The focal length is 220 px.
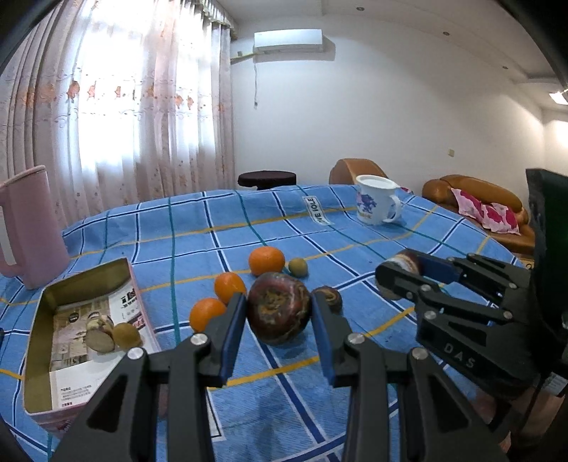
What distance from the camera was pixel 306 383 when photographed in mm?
146

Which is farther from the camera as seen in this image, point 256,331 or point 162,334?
point 162,334

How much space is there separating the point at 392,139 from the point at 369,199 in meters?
2.344

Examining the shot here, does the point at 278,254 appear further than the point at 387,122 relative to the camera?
No

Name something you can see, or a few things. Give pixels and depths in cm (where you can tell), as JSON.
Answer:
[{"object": "dark mottled fruit", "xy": [279, 313], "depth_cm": 10.7}, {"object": "tin box", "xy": [42, 341]}]

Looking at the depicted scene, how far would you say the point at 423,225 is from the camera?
40.0 cm

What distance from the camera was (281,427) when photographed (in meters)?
0.111

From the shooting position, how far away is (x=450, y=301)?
92 millimetres

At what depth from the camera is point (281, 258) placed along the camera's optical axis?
0.932 ft

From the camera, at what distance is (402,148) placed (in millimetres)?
2136

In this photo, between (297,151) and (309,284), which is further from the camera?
(297,151)

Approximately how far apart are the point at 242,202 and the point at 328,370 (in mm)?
417

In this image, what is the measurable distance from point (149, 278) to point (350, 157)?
8.302ft

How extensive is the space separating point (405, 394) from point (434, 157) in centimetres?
303.1

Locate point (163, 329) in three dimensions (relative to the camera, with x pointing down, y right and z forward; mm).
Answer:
(91, -120, 193)

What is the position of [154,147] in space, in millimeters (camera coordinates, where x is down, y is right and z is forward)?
(-628, -808, 1157)

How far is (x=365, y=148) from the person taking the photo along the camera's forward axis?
2.236 metres

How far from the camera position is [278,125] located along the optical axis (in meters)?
2.296
